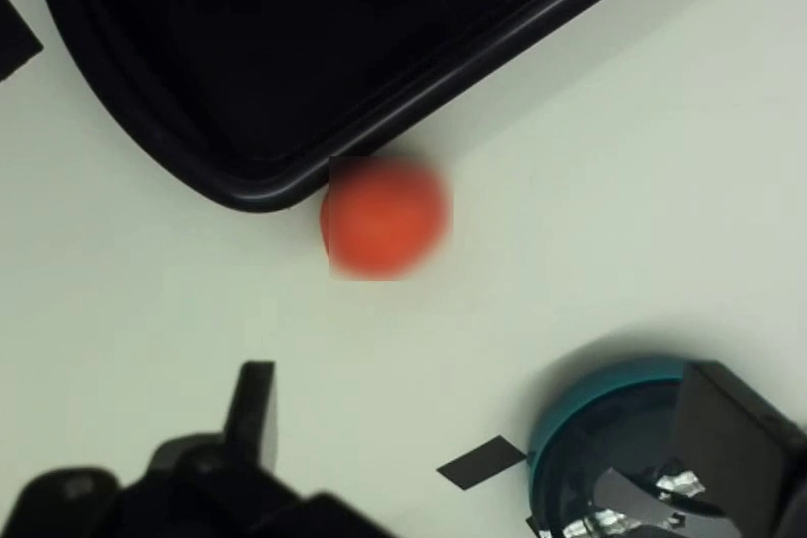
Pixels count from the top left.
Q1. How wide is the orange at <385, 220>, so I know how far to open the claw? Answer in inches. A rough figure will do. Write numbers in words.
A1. Two inches

